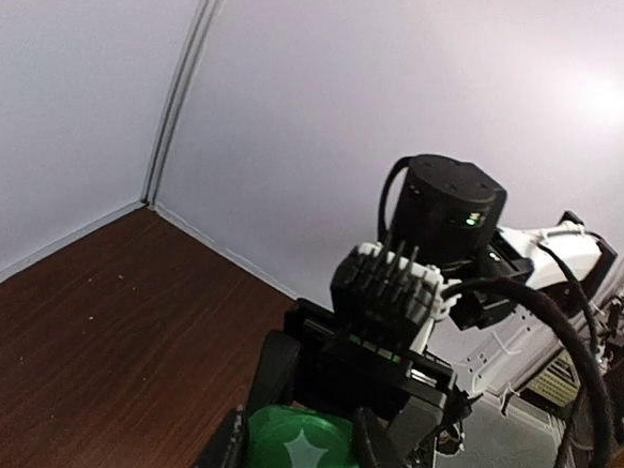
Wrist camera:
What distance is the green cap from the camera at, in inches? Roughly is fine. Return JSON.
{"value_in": 3}
